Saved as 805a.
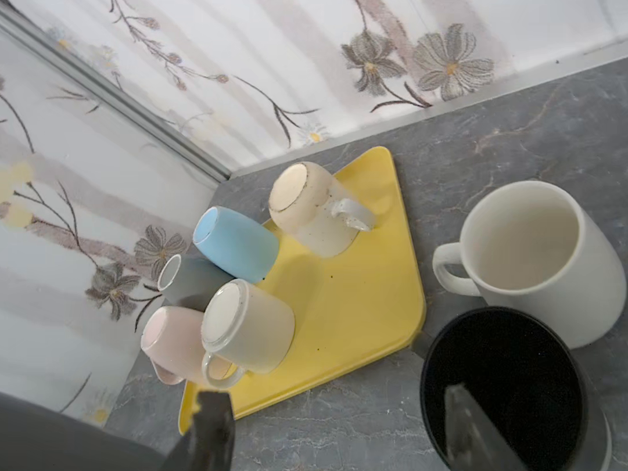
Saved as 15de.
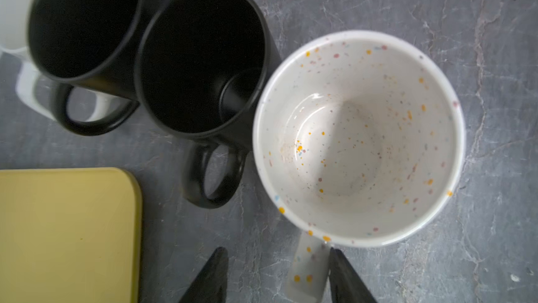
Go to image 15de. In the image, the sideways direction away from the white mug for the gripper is left.
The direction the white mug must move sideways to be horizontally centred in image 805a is left.
